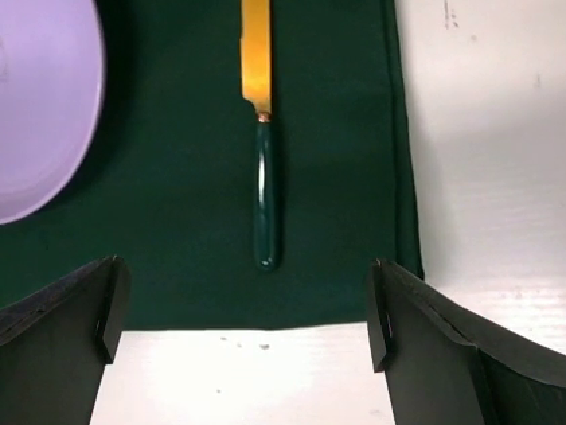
> How far from the camera would you say the spot at pixel <32, 74> is? Measure in cm. Round it. Leave out the unit.
31
> how about the gold knife at pixel <256, 86>, is it farther than 17 cm from the camera
Write 1 for yes and 0 for no.
1
> Camera-to-spot at pixel <273, 297> range? Measure in cm. Round it. Leave out the unit.
30
